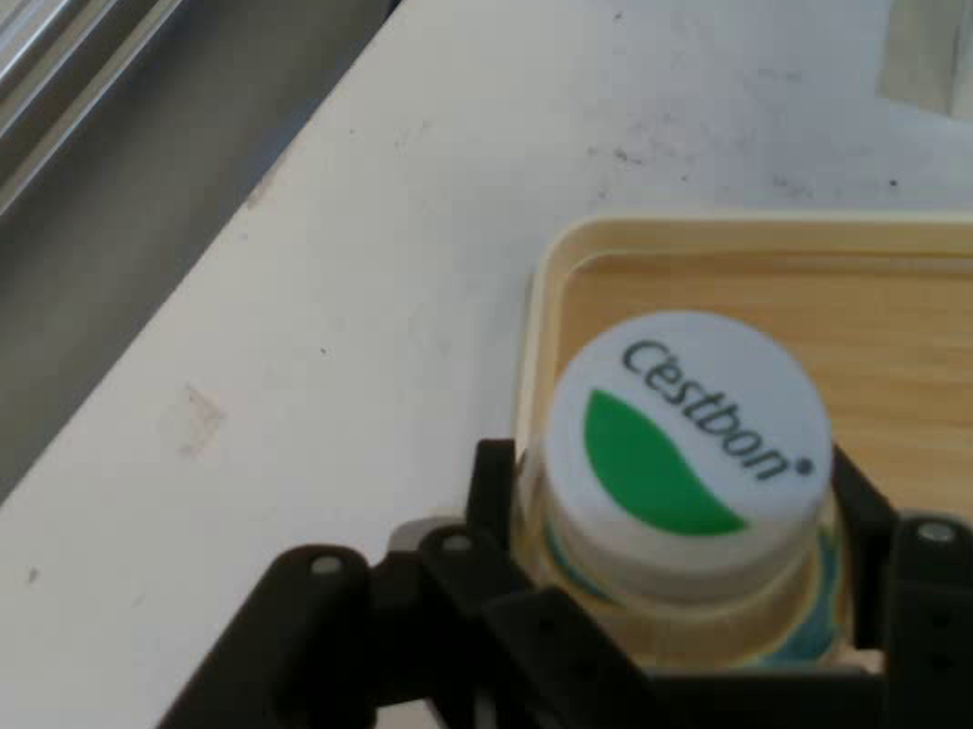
Along the viewing direction, how far away is the white-and-green cap?
142 mm
How wide does the white-and-green cap measure?
36 mm
